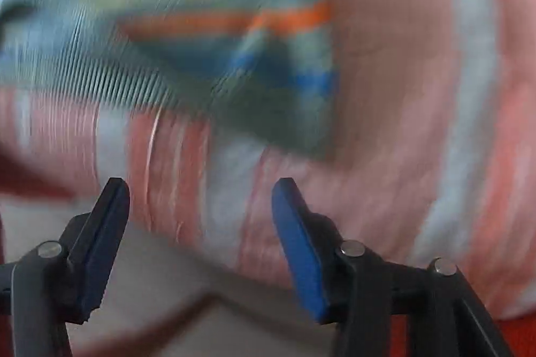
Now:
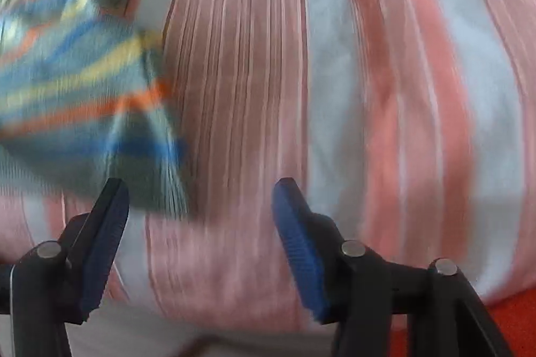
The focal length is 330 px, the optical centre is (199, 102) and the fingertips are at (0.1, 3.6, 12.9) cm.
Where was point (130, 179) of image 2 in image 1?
[257, 105]
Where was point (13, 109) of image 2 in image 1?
[107, 6]
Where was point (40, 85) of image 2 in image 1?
out of view
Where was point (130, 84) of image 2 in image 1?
[280, 0]
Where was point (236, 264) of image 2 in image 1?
[358, 220]
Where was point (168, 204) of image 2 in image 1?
[302, 139]
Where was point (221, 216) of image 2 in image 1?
[353, 165]
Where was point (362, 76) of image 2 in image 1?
[500, 60]
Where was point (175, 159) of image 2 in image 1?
[322, 92]
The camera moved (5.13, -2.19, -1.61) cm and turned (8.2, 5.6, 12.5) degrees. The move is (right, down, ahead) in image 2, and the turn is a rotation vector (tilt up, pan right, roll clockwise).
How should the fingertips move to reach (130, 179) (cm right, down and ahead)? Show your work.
In image 1: (257, 105)
Lens distortion: small
Without the rotation = (257, 105) rotated by (-8.2, -5.6, -12.5) degrees = (229, 143)
Parallax in x = 229 - 130 = 99 px
Pixels from centre = 229 - 199 = 30 px
Depth = (focal length * move right - pixels from centre * move ahead) / parallax = (330 * 5.13 - 30 * (-1.61)) / 99 = (1692.9 - (-48.3)) / 99 = 1741.2 / 99 = 17.6 cm
Right of the camera: about -3.8 cm
Down from the camera: about 4.3 cm
Offset = (right, down, depth) - fingertips = (-3.8, 4.3, 17.6) - (0.1, 3.6, 12.9) = (-3.9, 0.7, 4.7) cm
Between the fingers? no
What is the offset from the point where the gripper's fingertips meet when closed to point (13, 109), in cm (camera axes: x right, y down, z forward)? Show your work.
In image 1: (107, 6)
Lens distortion: too large to triangulate
Depth: about 23.8 cm
Right of the camera: about -15.1 cm
Down from the camera: about 0.6 cm
Offset = (right, down, depth) - fingertips = (-15.1, 0.6, 23.8) - (0.1, 3.6, 12.9) = (-15.2, -3.0, 10.9) cm
Between the fingers? no
